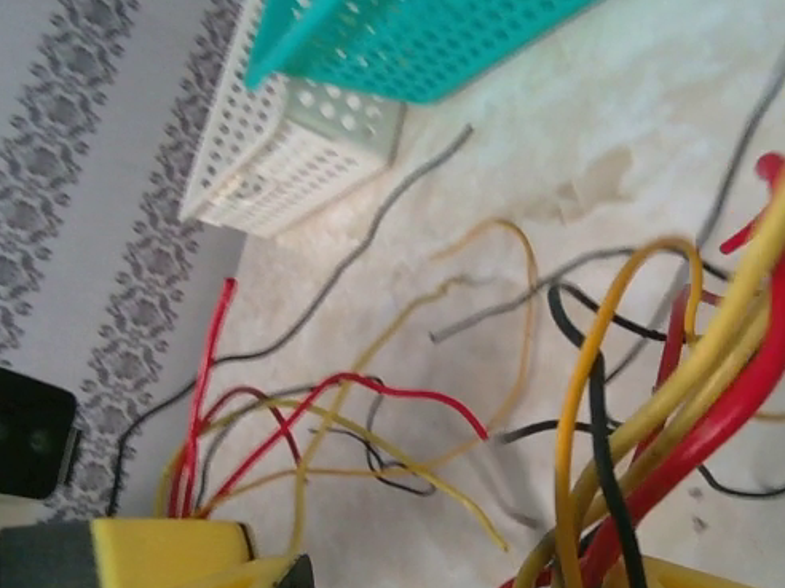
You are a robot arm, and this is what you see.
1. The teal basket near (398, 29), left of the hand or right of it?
Left
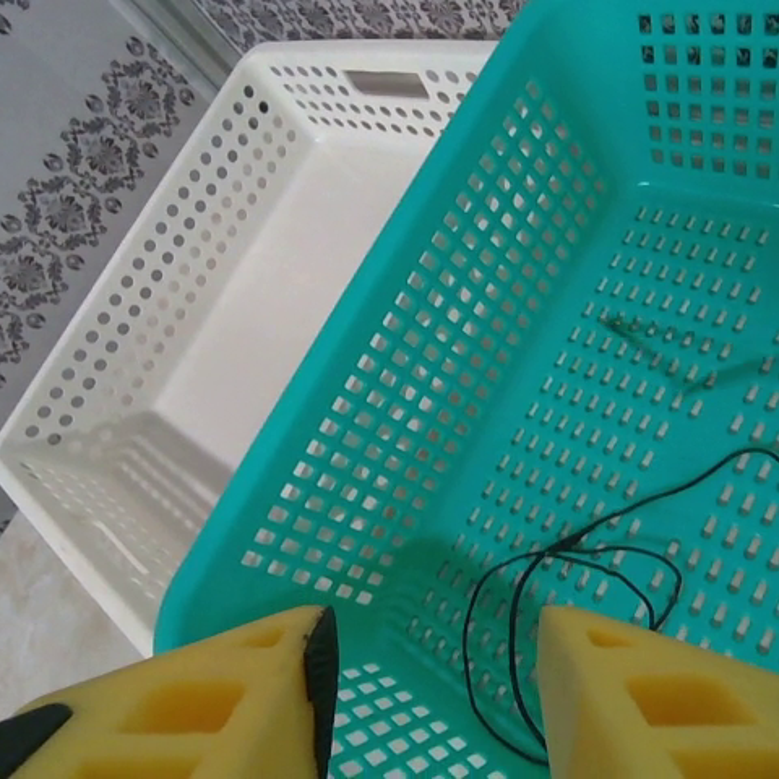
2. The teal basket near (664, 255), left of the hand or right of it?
Right
